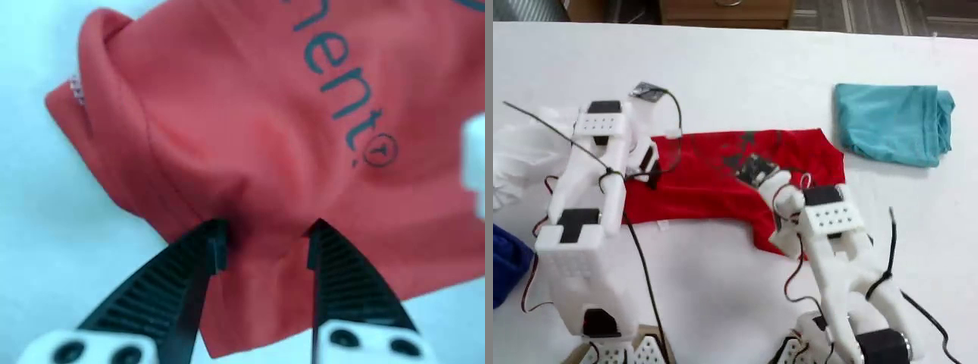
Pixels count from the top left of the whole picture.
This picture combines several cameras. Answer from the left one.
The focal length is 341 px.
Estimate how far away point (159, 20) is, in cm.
10.6
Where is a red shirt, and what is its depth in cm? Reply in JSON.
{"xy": [251, 114], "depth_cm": 11.7}
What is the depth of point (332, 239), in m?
0.115
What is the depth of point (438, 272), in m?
0.145
